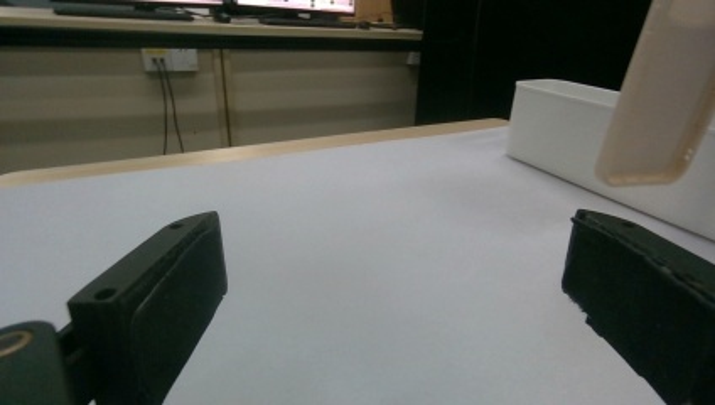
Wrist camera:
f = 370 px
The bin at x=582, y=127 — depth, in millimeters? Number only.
390
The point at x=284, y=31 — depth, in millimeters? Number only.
1071
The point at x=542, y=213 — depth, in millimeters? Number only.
355
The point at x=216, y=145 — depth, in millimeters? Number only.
1477
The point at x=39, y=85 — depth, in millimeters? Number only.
1105
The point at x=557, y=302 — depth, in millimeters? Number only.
243
